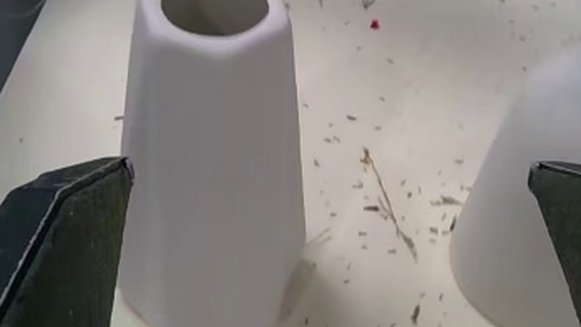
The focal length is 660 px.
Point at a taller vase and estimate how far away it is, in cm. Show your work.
Pixel: (214, 224)
Edge pixels: (126, 155), (299, 157)
Size in pixels = sqrt((299 - 126)^2 + (157 - 155)^2) = 173 px
Physical size: about 5.4 cm
Distance from the camera = focal length * physical size / size in pixels = 660 * 5.4 / 173 = 20.6 cm
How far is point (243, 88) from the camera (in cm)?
17.6
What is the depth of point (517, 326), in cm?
26.5
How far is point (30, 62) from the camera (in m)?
0.358
